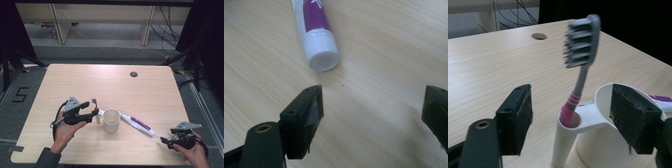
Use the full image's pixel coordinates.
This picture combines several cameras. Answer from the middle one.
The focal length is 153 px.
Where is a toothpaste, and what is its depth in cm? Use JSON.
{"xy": [316, 34], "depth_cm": 11.9}
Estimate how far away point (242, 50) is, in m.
0.16
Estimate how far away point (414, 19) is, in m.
0.16
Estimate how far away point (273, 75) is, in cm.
14.6
